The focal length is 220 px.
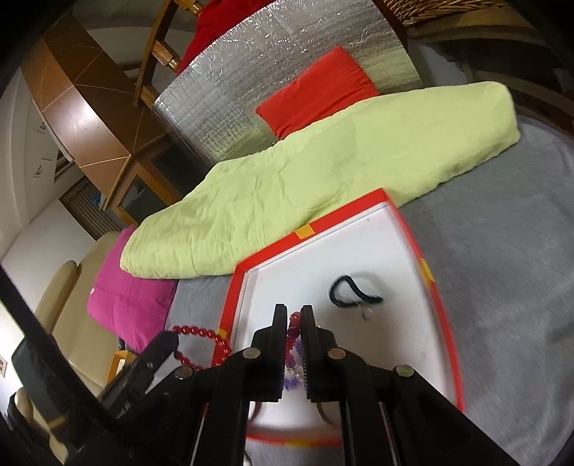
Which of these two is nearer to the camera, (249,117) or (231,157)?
(249,117)

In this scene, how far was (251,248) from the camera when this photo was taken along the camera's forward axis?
0.356m

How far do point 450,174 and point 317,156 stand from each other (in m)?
0.207

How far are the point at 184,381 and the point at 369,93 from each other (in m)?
0.770

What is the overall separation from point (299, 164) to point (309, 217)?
9.9cm

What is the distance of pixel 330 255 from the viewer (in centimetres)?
28.2

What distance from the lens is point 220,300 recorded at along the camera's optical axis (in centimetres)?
38.7

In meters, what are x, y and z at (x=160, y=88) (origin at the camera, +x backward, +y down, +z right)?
(-0.735, -0.837, -0.661)

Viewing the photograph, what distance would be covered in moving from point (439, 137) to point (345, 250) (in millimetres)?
208

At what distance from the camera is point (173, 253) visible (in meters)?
0.402

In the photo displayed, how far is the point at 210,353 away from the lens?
31.0 centimetres

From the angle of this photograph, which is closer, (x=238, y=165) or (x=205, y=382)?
(x=205, y=382)

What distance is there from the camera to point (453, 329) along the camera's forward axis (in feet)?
0.459

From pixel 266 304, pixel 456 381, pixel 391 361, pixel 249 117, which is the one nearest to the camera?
pixel 456 381

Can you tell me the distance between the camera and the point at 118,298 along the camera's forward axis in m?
0.466

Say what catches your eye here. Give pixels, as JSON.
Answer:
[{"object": "pink-purple bead bracelet", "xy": [292, 341]}]

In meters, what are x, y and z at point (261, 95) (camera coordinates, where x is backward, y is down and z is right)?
(-0.678, -0.600, -0.113)

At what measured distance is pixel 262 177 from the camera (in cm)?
40.5
